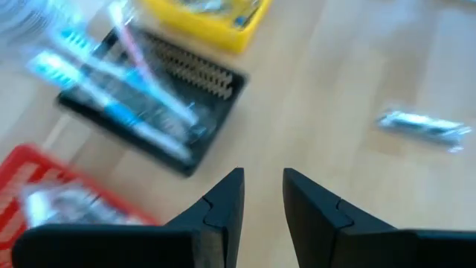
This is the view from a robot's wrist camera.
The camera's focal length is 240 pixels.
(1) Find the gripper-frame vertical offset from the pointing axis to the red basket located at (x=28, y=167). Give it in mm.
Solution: down 49 mm
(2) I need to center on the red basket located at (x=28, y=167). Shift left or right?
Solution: left
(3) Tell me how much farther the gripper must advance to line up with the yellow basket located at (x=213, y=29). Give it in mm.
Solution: 190 mm
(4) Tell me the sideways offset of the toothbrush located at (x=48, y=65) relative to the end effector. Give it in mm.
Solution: left 182 mm
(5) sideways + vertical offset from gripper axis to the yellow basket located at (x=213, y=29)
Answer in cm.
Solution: left 4.0 cm, up 7.6 cm
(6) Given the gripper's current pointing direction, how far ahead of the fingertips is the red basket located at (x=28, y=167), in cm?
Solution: 10.6 cm
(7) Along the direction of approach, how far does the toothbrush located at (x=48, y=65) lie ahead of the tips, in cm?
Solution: 12.5 cm
